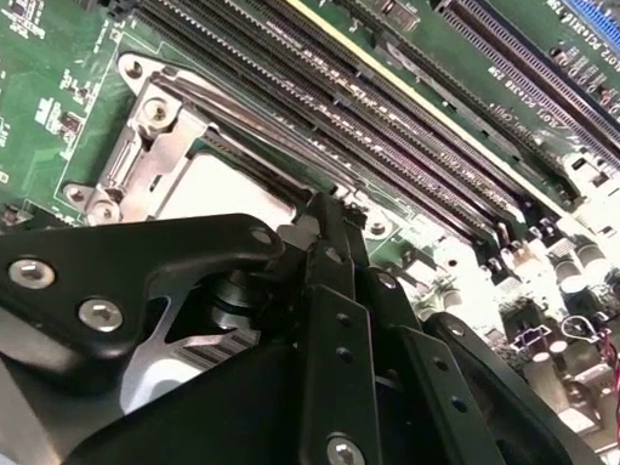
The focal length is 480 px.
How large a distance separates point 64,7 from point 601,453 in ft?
0.778

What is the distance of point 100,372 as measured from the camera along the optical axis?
0.222 ft

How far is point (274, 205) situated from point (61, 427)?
105 millimetres

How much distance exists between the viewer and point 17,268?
2.77 inches

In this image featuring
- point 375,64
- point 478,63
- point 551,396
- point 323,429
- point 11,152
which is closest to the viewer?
point 323,429

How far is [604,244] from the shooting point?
0.167 metres

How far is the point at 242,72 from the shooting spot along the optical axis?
5.44 inches

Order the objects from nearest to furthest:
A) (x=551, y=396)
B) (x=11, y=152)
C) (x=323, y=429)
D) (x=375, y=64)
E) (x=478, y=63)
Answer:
(x=323, y=429), (x=375, y=64), (x=478, y=63), (x=11, y=152), (x=551, y=396)

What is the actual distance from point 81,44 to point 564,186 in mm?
149

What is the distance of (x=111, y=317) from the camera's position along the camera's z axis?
7.1cm

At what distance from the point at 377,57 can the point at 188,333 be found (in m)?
0.074

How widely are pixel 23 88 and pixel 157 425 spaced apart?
0.436ft

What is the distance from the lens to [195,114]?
0.145 meters

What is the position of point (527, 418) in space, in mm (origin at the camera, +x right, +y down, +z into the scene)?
(44, 37, 96)

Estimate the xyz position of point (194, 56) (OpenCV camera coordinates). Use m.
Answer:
(-0.033, -0.050, 0.136)

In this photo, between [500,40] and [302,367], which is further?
[500,40]

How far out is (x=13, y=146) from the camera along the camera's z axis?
163 mm

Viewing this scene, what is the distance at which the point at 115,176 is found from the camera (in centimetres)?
15.9

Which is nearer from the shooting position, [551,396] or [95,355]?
[95,355]

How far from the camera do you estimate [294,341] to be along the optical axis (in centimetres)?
9.1

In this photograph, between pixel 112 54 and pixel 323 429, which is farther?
pixel 112 54

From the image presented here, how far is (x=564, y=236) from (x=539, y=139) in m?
0.030

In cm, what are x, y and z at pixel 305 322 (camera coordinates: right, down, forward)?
(-0.1, 1.7, 9.0)
